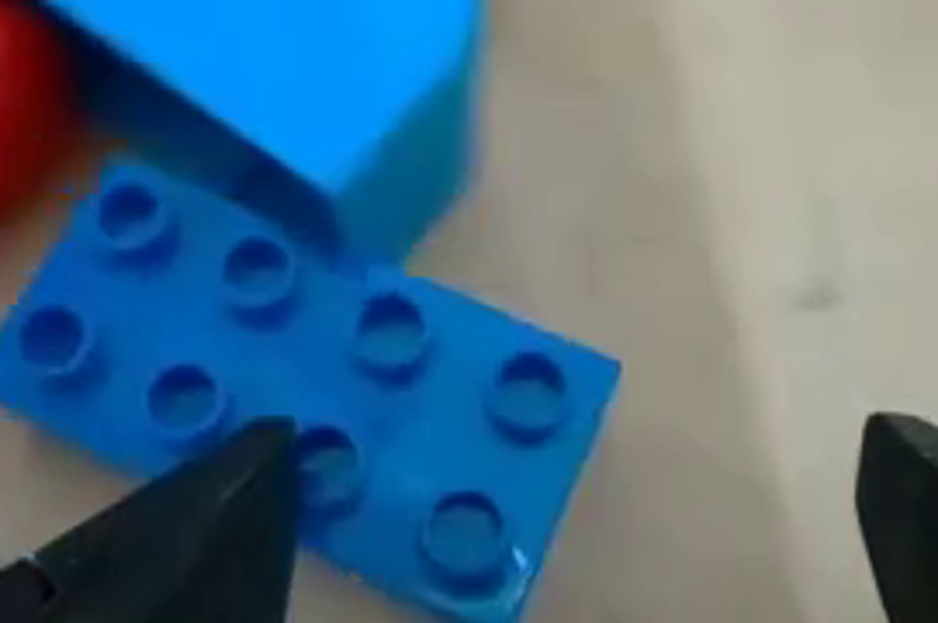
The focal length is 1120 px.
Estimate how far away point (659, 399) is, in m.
0.13
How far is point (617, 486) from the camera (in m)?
0.13
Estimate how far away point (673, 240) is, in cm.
14.1
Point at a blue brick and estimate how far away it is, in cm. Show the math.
Location: (188, 330)
Endpoints: (46, 263), (562, 506)
Span in the image = √((562 − 46)² + (506 − 263)²) = 570 px
Actual span ≈ 5.9 cm
Depth = focal length × actual span ÷ span in the image = 1120 × 5.9 ÷ 570 = 11.6 cm
